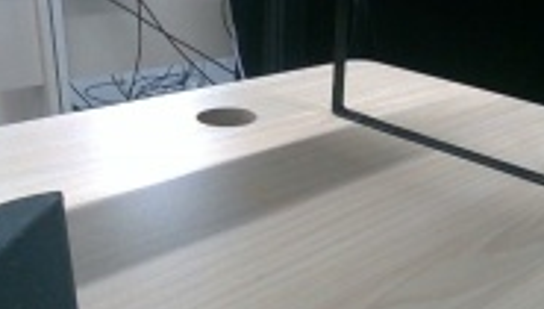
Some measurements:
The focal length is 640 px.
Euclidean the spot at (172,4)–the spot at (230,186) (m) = 1.56
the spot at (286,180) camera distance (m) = 0.41
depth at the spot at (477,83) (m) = 1.32
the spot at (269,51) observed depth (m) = 1.66
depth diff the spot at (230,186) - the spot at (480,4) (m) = -0.88
